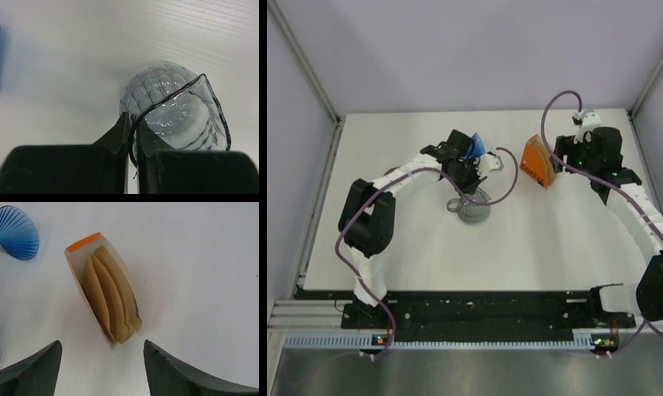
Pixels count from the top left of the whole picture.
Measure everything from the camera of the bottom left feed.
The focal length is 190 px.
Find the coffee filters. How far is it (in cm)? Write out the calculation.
Pixel: (112, 298)
Edges: (90, 305), (129, 285)
Apparent size = sqrt((129 - 90)^2 + (305 - 285)^2) = 44 px
Real size: about 6.1 cm
Depth = focal length * real size / apparent size = 190 * 6.1 / 44 = 26.3 cm
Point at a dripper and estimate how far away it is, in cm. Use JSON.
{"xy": [13, 233], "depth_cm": 38.3}
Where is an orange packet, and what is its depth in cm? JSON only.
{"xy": [83, 242], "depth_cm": 22.4}
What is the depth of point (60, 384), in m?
0.33
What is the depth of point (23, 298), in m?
0.37
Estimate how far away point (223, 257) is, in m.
0.34
